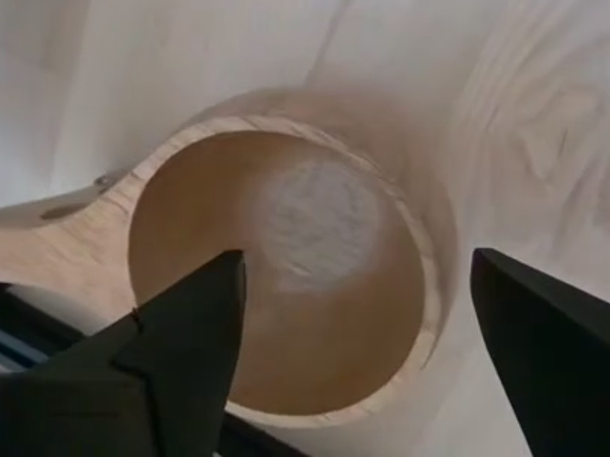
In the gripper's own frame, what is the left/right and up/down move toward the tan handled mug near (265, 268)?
2.9 centimeters to the left, then 3.5 centimeters down
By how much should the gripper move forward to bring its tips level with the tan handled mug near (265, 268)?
6.5 centimeters
